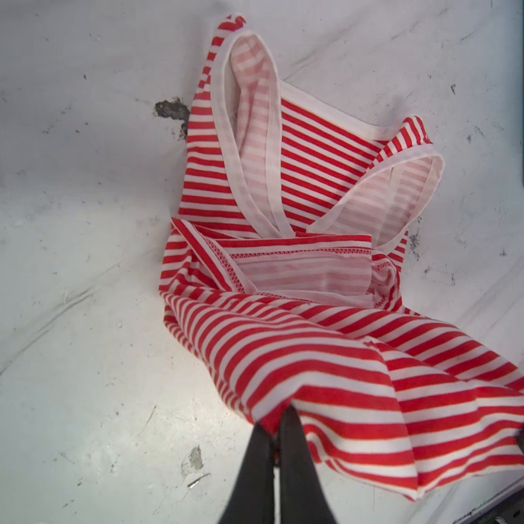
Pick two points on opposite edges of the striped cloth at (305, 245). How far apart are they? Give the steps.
Physical span ≈ 26.8 cm
Opposite edges: (209, 52), (428, 490)
Span in pixels = √((428 - 209)² + (490 - 52)²) = 490 px
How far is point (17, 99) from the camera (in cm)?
17.9
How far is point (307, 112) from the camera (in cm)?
25.1
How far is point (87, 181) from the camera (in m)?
0.195
